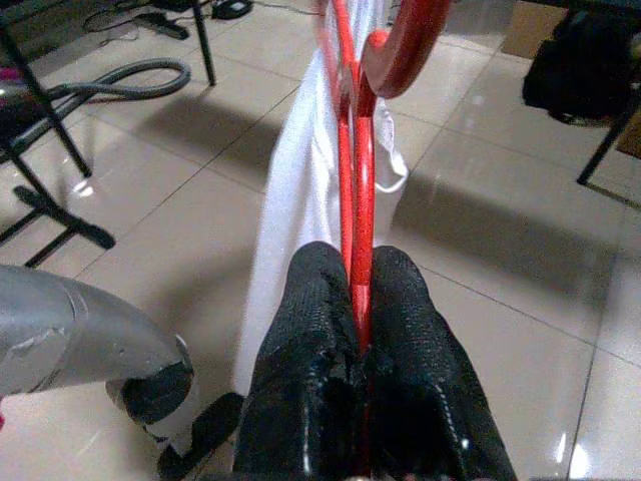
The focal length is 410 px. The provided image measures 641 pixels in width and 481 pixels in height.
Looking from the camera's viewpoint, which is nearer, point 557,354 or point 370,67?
point 370,67

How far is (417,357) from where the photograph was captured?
0.061 metres

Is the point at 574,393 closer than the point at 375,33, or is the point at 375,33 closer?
the point at 375,33

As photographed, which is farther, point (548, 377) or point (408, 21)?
point (548, 377)

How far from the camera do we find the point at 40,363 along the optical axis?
29.6cm

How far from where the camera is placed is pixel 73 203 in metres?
1.169

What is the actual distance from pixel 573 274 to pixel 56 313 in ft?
3.419

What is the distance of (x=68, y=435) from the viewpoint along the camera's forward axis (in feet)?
2.595

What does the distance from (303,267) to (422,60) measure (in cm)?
4.1

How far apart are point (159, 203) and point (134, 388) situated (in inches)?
30.78

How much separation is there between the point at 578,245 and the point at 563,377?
35.3 cm

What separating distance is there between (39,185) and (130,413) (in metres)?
0.868

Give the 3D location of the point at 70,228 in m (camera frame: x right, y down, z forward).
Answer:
(-0.669, -0.021, 1.078)

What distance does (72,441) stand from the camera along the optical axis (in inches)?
30.81

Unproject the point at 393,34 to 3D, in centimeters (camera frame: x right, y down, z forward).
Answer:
(1.2, -3.2, 6.3)

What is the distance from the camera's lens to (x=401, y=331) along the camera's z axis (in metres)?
0.067

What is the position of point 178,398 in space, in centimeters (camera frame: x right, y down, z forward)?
(-16.4, 18.9, 47.0)

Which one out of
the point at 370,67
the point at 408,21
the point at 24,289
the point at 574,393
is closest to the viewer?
the point at 408,21

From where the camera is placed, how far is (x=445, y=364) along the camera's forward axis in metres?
0.060

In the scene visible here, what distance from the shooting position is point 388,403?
62mm

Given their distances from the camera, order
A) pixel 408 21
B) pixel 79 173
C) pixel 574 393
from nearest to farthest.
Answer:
pixel 408 21, pixel 574 393, pixel 79 173

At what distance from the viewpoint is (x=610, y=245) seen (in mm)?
996
